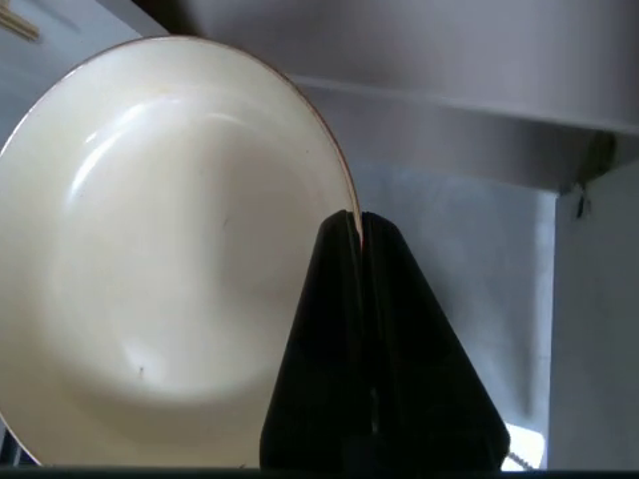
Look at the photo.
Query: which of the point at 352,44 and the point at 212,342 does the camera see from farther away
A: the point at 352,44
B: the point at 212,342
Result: A
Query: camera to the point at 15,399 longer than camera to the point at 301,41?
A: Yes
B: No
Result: B
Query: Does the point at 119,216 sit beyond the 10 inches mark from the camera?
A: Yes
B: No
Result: B
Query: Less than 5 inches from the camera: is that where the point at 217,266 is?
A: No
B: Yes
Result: A
